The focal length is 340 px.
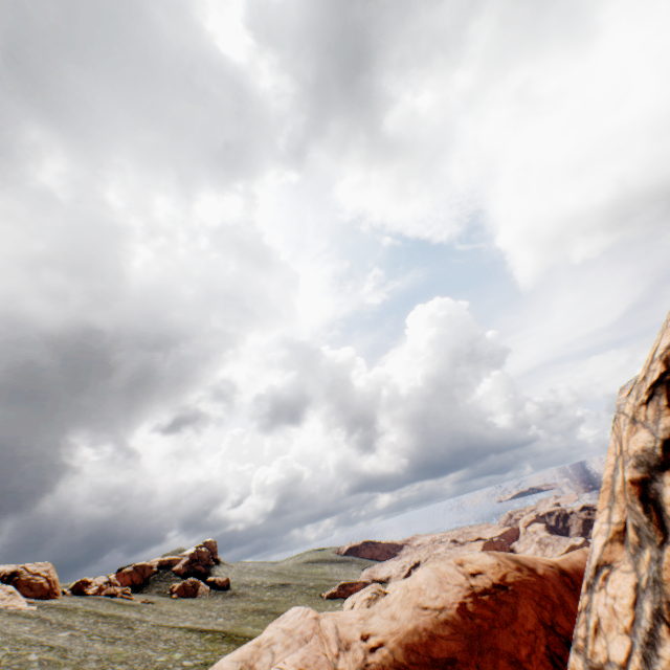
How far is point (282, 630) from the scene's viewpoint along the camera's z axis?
15.6m

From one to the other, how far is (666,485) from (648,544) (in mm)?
1466

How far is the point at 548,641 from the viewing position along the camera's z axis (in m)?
12.1

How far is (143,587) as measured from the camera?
252 ft

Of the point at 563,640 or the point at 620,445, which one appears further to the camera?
the point at 563,640

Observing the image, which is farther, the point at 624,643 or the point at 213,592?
the point at 213,592

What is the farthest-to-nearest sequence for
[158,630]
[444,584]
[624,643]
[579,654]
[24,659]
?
[158,630]
[24,659]
[444,584]
[579,654]
[624,643]

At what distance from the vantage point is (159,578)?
3142 inches

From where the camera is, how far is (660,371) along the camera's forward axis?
798 centimetres

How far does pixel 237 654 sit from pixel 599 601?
14.6 metres

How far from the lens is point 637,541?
7.65 m

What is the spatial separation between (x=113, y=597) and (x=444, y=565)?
74.6 meters

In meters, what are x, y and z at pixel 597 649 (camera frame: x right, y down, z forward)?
(6.06, 7.27, 7.75)

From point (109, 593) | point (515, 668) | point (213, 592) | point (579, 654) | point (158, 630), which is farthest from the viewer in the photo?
point (213, 592)

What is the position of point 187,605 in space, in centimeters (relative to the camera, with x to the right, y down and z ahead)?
(-2955, 5438, 6731)

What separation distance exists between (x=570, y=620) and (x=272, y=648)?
12141mm

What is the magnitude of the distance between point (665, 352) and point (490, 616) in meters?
11.4

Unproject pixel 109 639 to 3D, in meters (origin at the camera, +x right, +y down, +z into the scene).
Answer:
(-29.29, 39.49, 43.50)

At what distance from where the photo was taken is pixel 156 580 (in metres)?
79.1

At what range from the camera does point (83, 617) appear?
49.0m

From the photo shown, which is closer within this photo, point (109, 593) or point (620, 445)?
point (620, 445)

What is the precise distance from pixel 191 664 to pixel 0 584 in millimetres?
34207

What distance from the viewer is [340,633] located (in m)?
15.0
